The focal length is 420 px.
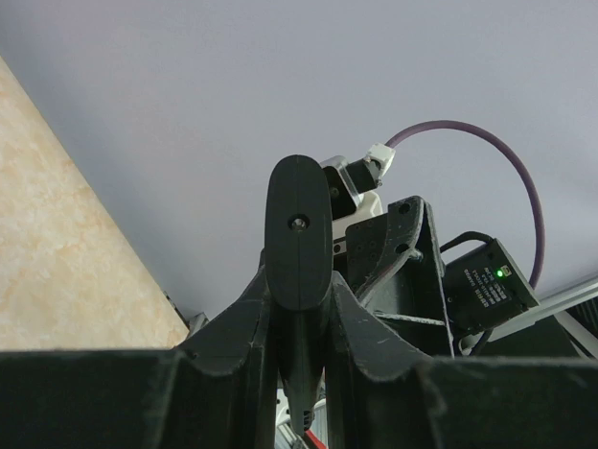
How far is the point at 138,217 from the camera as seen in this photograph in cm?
80.3

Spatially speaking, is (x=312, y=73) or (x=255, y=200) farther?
(x=255, y=200)

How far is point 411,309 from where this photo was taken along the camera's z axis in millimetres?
230

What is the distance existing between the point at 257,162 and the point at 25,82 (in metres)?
0.432

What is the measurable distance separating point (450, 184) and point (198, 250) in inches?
19.73

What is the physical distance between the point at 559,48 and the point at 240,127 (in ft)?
1.835

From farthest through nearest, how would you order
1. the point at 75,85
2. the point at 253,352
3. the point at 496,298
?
the point at 75,85, the point at 496,298, the point at 253,352

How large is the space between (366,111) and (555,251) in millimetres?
468

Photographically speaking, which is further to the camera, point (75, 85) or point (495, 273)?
point (75, 85)

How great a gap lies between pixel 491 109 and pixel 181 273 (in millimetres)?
661

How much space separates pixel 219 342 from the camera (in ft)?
0.274

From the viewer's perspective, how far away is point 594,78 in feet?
2.307

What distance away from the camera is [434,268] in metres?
0.236

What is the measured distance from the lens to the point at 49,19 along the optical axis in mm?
695

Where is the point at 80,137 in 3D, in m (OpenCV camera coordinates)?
(-0.401, -0.159, 0.755)

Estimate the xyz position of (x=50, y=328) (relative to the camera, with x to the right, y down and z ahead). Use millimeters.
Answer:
(-306, 128, 506)

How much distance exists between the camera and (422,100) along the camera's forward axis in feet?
2.367

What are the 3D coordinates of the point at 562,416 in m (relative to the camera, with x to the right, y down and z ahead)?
(0.021, 0.015, 0.033)

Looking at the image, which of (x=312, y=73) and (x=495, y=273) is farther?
(x=312, y=73)

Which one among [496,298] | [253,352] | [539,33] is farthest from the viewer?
[539,33]

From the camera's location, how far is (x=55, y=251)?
1.880ft

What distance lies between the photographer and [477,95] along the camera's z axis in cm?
71.7

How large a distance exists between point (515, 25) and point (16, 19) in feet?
2.747
